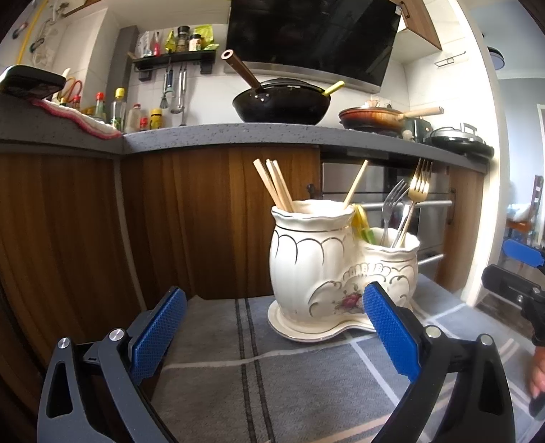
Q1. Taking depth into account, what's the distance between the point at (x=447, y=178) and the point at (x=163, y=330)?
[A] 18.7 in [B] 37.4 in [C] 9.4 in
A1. [B]

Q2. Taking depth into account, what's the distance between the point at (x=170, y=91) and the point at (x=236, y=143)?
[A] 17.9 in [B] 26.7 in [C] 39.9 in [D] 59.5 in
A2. [B]

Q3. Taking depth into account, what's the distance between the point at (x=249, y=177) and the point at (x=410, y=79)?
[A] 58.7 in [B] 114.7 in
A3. [A]

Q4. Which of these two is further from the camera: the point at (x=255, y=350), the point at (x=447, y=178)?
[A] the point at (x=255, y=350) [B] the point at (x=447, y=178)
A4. [B]

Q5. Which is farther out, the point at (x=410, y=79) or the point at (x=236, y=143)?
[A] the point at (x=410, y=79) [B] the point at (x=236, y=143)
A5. [A]

